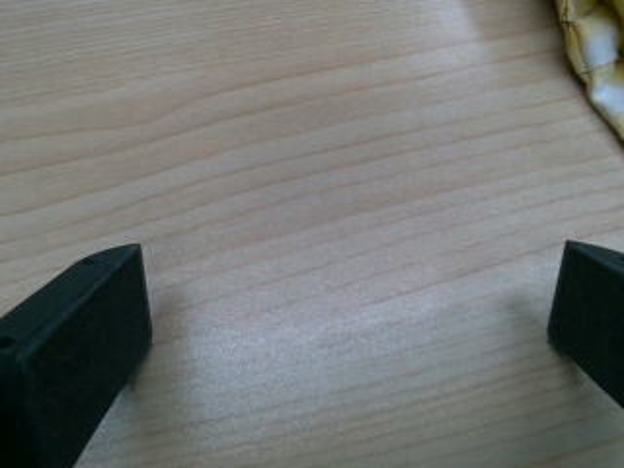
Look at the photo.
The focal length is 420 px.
Estimate how far from the lens point <521, 186> is. I need it in millimetres.
Answer: 116mm
Estimate, in the real 3D scene, the distance from point <463, 112> to point <242, 123>. I need it in millimetres.
Answer: 66mm
Can you tell how far point <242, 123> is from the camera? I need it in millimetres.
Answer: 125mm
Does point <597, 98> sit beyond the 80mm mark from the camera? (yes/no)
Answer: yes
Point <236, 172> — depth? I need it in millimetres.
Answer: 117mm
how far apart point <558, 188> and point <597, 98>
I need it in millimetres.
Answer: 35mm
From the camera, how far is point <558, 188>? I need it in millimetres.
Answer: 116mm
does the camera sit more than 80mm from point <463, 112>
(yes/no)
Answer: yes
